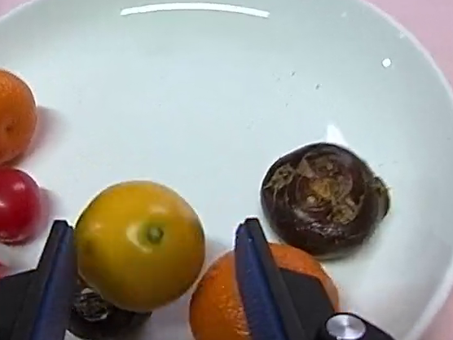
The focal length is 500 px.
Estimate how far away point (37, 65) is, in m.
0.27
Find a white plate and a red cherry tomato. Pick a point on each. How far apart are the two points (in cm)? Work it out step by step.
White plate: at (186, 77), depth ≈ 25.6 cm
Red cherry tomato: at (9, 202), depth ≈ 19.0 cm
Difference across the image ≈ 9.0 cm
Depth difference = 25.6 - 19.0 = 6.6 cm
Straight-line distance = √(difference across the image² + depth difference²) = √(9.0² + 6.6²) = 11.2 cm
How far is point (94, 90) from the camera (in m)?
0.26
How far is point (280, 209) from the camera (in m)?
0.17
